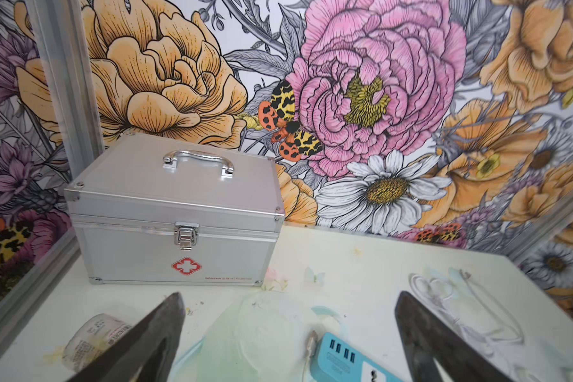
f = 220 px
Prompt: Which sideways error, left or right from the camera's view, does the gripper have when the blue power strip is the reference? Return JSON.
Response: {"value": "left"}

Prompt: Which direction, right or left, would you tug the silver first-aid case seen at 174,214 to get it nearer the middle of the image? Return JSON.
Response: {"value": "right"}

Prompt: Would rotating the camera to the left push the silver first-aid case seen at 174,214 further from the centre of view? Return JSON.
Response: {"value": "no"}

Prompt: When the gripper slides sideways to push the blue power strip, which side of the gripper trails, left or right, from the camera's view? Return JSON.
Response: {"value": "left"}

